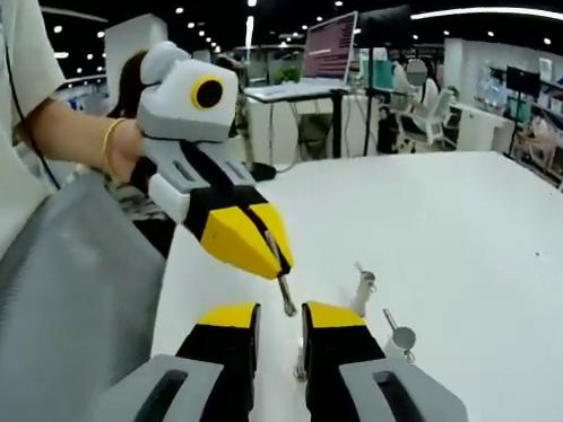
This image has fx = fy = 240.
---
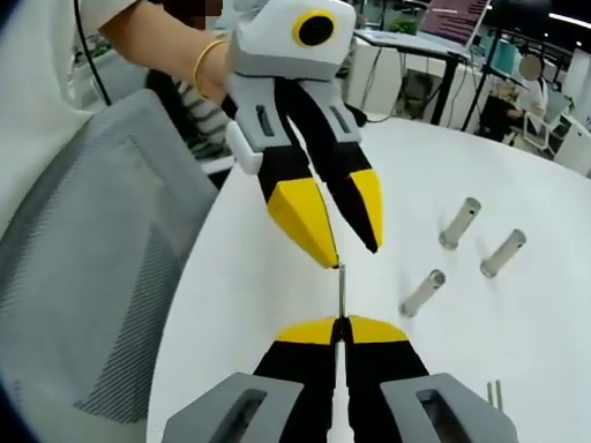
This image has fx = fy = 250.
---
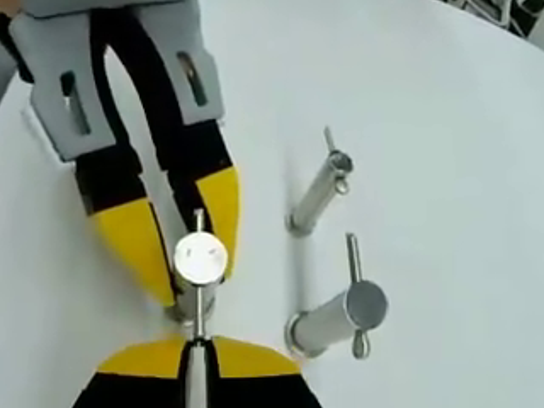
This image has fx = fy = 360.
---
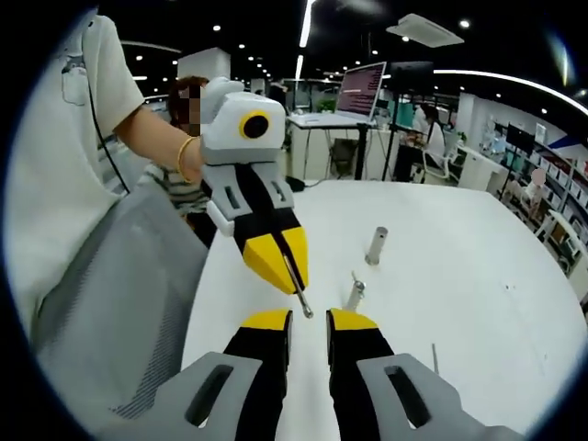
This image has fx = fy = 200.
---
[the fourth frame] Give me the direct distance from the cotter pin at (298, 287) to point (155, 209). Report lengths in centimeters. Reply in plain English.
As the crow flies, the cotter pin at (298, 287) to point (155, 209) is 25.4 cm.
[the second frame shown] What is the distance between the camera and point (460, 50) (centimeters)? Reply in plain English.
The range from the camera to point (460, 50) is 37.3 cm.
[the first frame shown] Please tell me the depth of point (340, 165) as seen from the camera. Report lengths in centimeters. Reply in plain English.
Point (340, 165) is at a depth of 56.0 cm.
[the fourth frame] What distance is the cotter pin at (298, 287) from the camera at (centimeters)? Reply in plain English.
Relative to the camera, the cotter pin at (298, 287) sits at a depth of 13.0 cm.
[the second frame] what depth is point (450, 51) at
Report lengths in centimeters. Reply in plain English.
From the lens, point (450, 51) is about 37.0 cm away.
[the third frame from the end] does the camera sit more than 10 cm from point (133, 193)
Yes.
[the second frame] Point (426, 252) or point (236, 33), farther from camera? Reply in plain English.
Checking point (426, 252) against point (236, 33), the farther from the camera turns out to be point (426, 252).
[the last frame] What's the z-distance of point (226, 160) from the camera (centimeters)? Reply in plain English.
In camera coordinates, point (226, 160) has a depth of 15.9 cm.
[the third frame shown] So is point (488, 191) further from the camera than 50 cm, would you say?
No.
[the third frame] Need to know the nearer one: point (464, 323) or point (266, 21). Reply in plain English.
In the depth comparison of point (464, 323) and point (266, 21), the closer one is point (464, 323).
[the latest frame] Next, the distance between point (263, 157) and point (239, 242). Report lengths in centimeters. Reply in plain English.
The distance from point (263, 157) to point (239, 242) is 9.0 cm.
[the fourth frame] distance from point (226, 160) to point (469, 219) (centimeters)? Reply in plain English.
Straight-line distance, point (226, 160) to point (469, 219): 64.0 cm.
